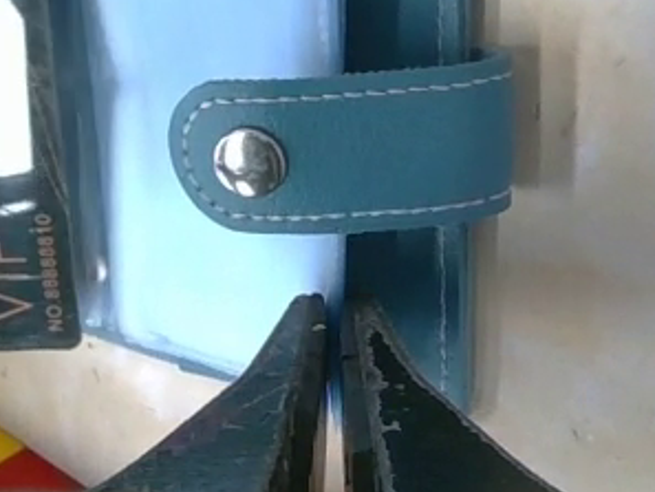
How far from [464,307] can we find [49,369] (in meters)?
0.107

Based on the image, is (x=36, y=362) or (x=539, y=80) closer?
(x=539, y=80)

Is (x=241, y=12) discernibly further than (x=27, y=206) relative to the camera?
No

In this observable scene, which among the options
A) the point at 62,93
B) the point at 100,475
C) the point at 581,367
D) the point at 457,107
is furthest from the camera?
the point at 100,475

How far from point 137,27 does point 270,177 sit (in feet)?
0.154

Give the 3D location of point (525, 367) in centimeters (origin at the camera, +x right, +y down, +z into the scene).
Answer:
(3.1, 1.9, 15.0)

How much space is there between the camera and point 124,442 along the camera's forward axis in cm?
20.9

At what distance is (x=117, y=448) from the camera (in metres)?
0.210

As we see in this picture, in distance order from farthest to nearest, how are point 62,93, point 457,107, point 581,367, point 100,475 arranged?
point 100,475 > point 62,93 > point 581,367 > point 457,107

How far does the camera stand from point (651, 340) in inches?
5.39

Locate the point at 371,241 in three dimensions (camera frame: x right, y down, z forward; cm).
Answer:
(0.7, -0.1, 14.7)

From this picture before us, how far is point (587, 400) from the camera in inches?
5.74

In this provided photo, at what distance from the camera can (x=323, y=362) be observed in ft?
0.399

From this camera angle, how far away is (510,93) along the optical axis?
129 millimetres

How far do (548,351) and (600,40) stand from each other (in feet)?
0.159

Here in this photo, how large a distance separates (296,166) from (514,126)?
0.111ft

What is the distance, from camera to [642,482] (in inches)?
5.71

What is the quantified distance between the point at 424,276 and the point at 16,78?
0.263ft

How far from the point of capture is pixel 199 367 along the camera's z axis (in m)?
0.182

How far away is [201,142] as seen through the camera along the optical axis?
125 mm

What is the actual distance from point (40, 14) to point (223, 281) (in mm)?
56

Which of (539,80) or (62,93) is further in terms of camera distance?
(62,93)

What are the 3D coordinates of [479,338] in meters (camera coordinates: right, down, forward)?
(0.024, 0.015, 0.152)
